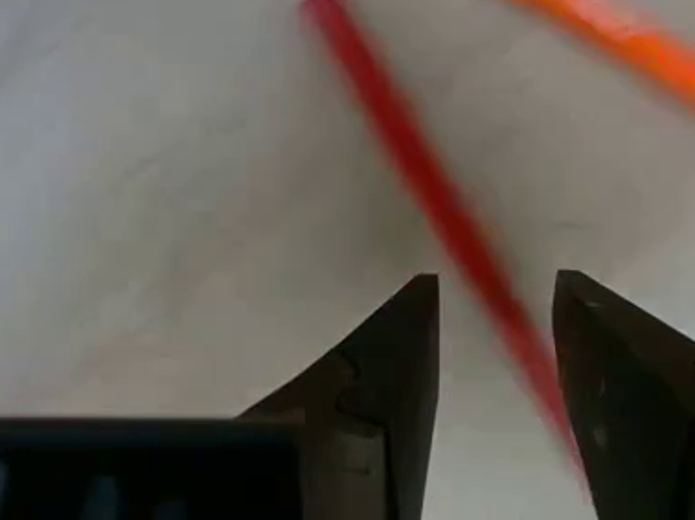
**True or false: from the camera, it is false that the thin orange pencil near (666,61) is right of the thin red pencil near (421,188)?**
false

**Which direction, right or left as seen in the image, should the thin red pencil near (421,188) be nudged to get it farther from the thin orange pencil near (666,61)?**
left

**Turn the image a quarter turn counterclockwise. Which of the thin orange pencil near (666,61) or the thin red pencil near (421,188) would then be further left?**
the thin orange pencil

